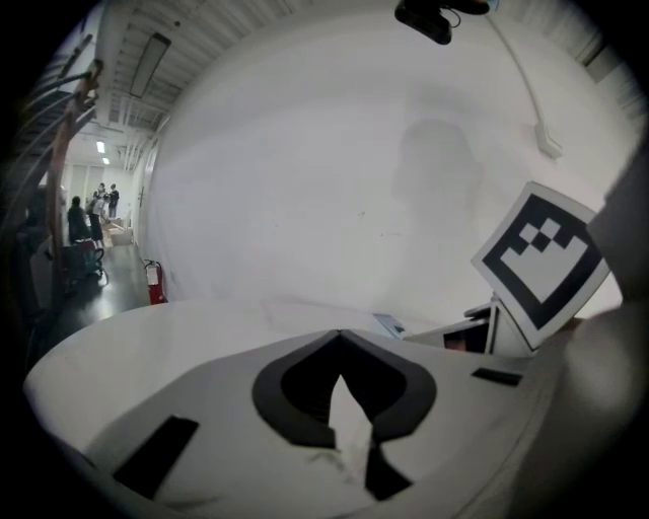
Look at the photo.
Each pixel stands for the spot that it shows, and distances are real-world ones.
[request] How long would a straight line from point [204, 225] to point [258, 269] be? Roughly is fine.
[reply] Around 37 cm.
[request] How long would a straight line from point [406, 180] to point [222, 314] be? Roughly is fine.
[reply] Around 44 cm.
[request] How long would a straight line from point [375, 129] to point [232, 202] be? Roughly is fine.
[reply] Around 51 cm.
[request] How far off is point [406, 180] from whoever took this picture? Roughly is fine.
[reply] Around 30 cm.
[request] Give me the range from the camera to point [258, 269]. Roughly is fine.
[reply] Around 45 cm.
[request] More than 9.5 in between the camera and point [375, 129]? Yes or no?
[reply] Yes.
